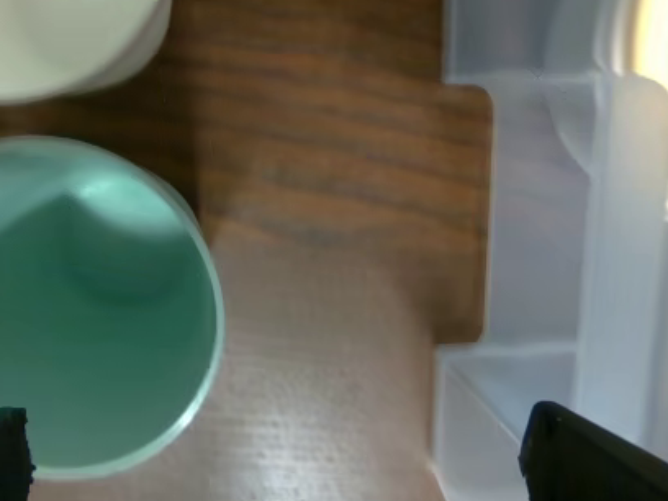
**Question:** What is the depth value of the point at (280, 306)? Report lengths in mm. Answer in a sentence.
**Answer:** From the viewpoint of this photo, the point at (280, 306) is 207 mm away.

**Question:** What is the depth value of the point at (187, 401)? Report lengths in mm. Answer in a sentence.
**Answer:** From the viewpoint of this photo, the point at (187, 401) is 126 mm away.

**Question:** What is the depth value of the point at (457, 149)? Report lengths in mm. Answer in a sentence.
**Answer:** From the viewpoint of this photo, the point at (457, 149) is 209 mm away.

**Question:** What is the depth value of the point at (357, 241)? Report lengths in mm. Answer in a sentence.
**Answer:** From the viewpoint of this photo, the point at (357, 241) is 208 mm away.

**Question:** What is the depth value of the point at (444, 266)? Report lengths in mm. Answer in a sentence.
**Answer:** From the viewpoint of this photo, the point at (444, 266) is 217 mm away.

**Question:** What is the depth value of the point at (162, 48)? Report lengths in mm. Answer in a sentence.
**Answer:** From the viewpoint of this photo, the point at (162, 48) is 179 mm away.

